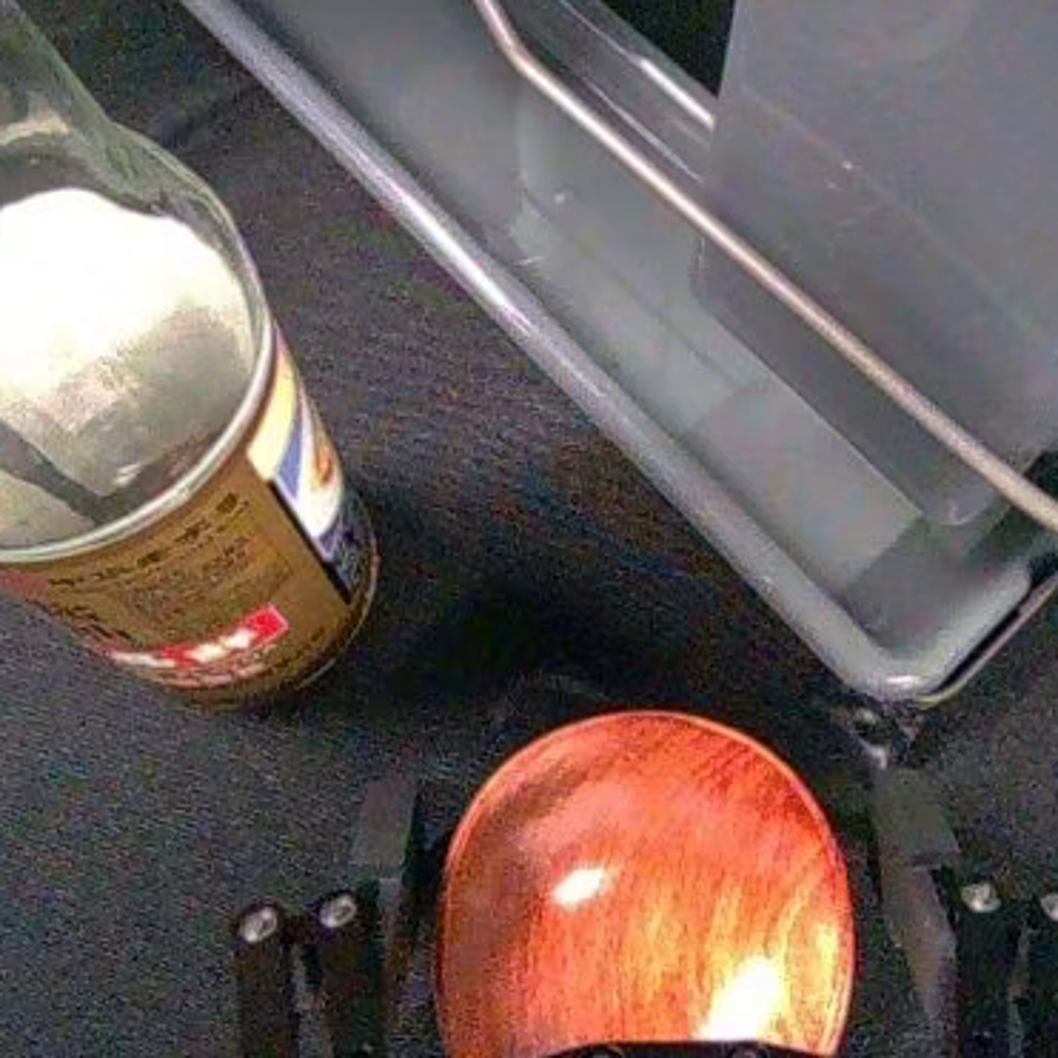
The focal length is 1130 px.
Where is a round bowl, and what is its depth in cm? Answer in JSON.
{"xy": [645, 894], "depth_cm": 16.0}
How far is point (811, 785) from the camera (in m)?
0.191
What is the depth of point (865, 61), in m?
0.119
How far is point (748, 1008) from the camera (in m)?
0.154
